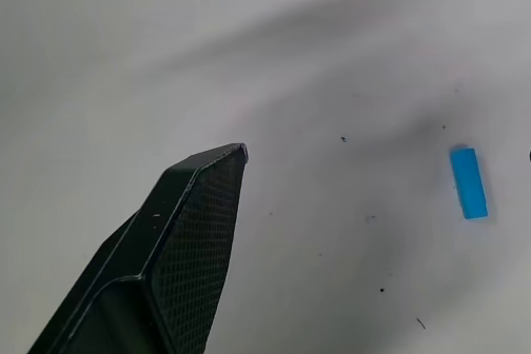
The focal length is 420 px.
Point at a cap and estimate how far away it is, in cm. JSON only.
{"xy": [469, 181], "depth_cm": 19.2}
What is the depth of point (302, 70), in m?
0.207
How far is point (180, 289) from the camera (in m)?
0.065
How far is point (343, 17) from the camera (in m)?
0.222
